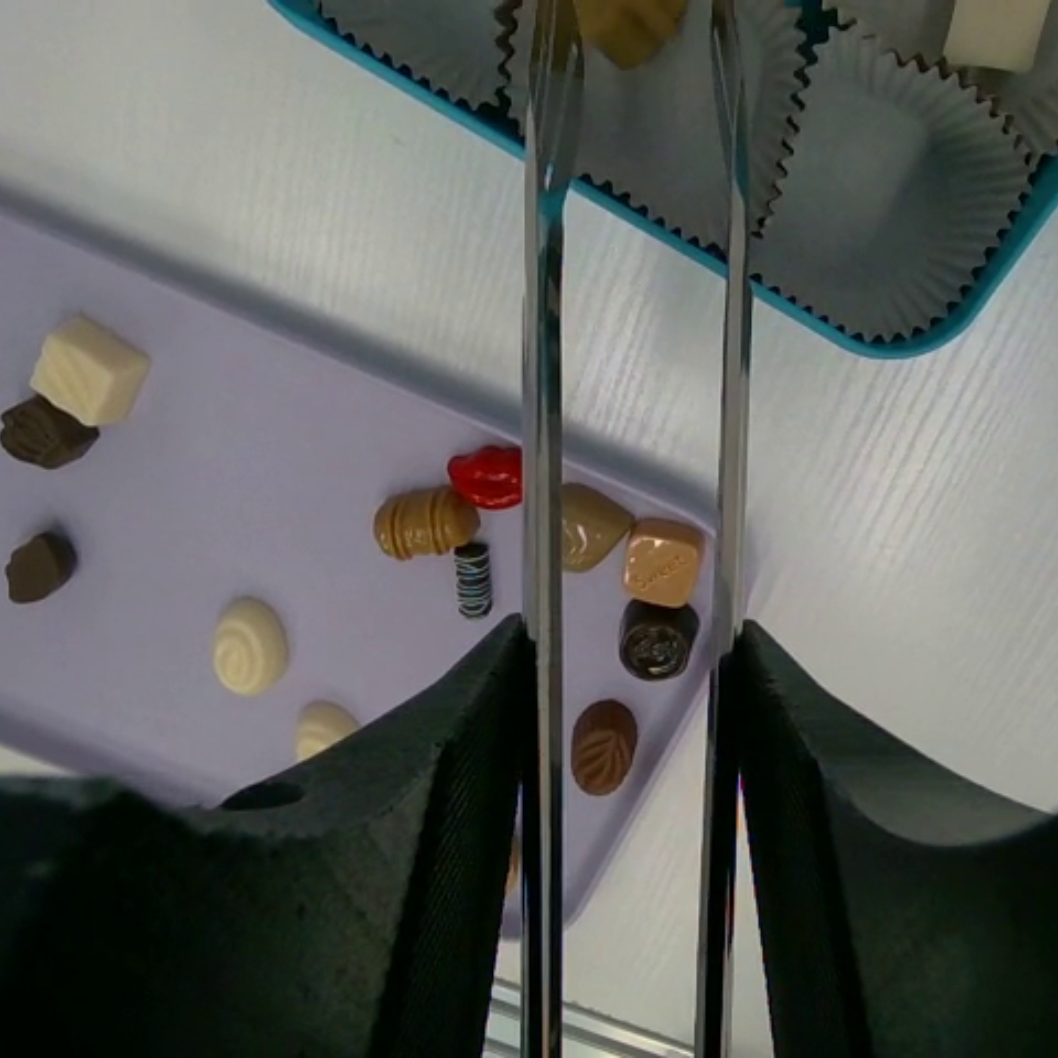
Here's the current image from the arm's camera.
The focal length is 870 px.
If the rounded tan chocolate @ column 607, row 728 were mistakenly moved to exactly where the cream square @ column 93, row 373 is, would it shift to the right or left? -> left
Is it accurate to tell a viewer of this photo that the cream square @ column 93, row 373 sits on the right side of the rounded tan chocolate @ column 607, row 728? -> no
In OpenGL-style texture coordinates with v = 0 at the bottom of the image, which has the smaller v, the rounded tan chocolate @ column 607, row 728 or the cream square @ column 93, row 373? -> the rounded tan chocolate
